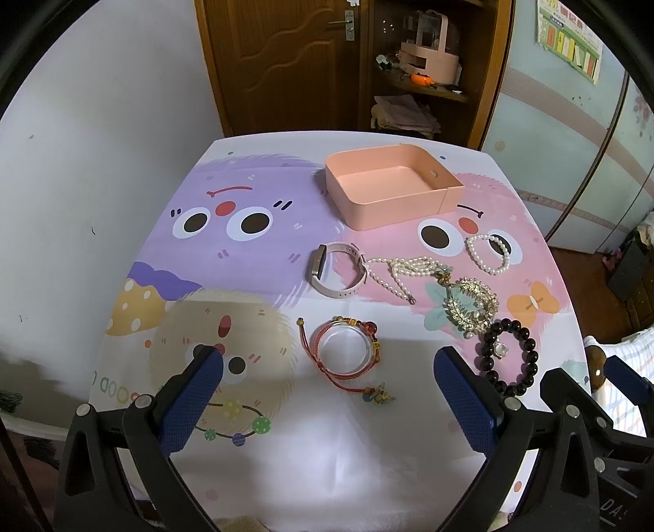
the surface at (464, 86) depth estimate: 633 mm
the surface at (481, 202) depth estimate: 359 mm
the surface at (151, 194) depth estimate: 818 mm
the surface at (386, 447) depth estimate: 180 mm
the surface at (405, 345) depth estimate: 234 mm
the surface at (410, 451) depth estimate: 175 mm
